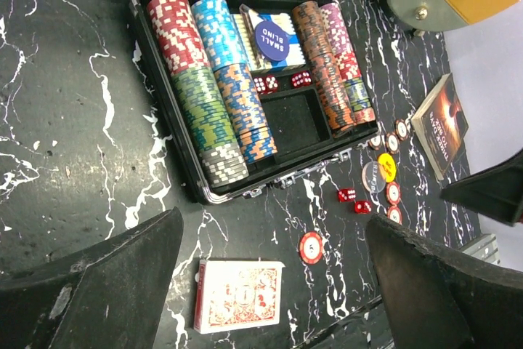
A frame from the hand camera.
the red-backed card deck seen at <238, 286> lateral side relative to the gripper = left
L/R of the yellow disc seen at <386, 160> w.r.t. gripper = right
the red-backed card deck seen at <238, 286> forward offset from the jaw tips along the gripper's axis (meters) = 0.03
